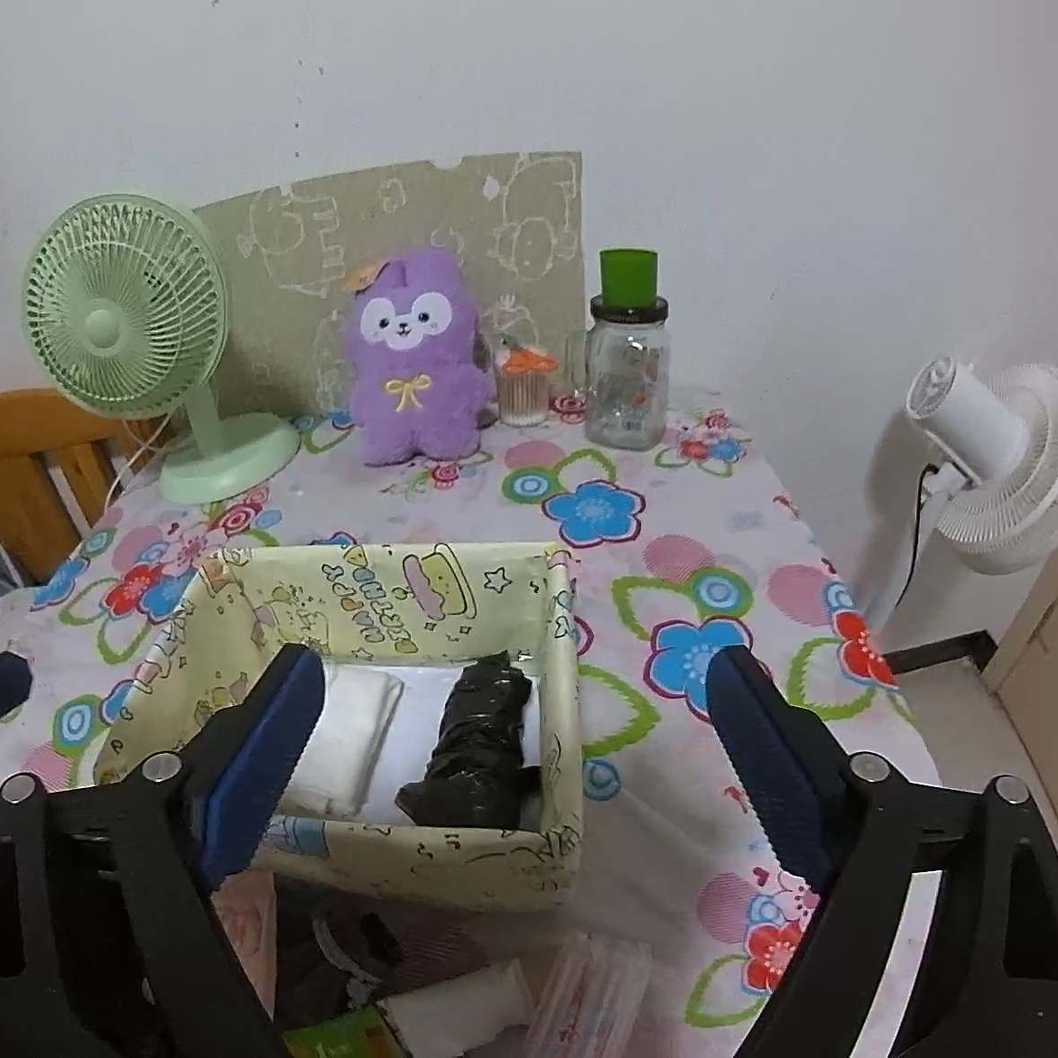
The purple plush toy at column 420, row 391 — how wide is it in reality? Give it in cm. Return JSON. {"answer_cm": 12.2}
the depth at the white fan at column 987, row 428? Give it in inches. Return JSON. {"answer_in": 18.2}
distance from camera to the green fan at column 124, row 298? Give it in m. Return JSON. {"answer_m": 0.347}
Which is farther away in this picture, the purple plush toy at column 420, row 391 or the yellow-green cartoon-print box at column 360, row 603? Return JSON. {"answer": "purple plush toy"}
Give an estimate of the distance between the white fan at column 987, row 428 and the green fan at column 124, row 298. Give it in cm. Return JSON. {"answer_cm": 87.1}
